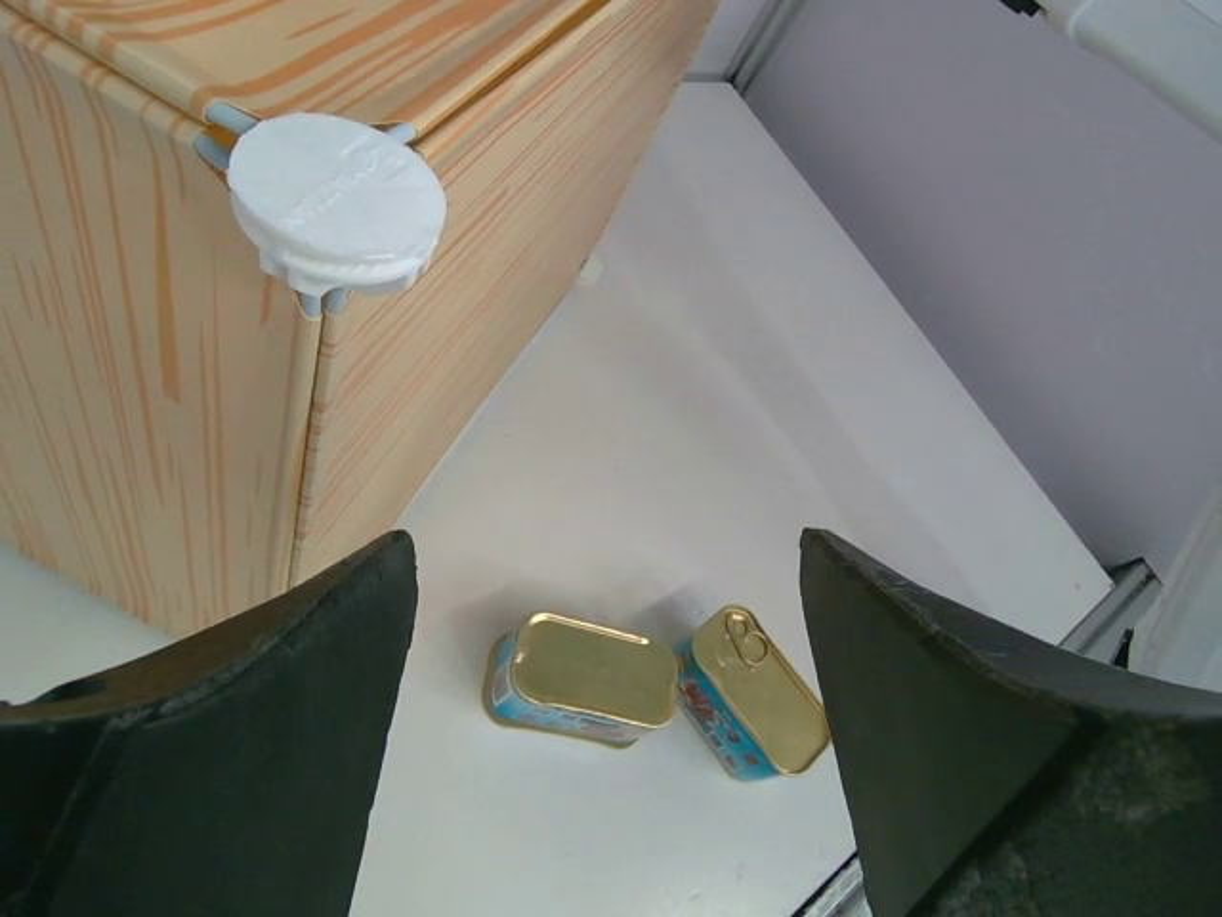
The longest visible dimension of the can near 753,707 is 10 cm.
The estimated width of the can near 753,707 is 7 cm.
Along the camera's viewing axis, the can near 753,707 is 43 cm out.
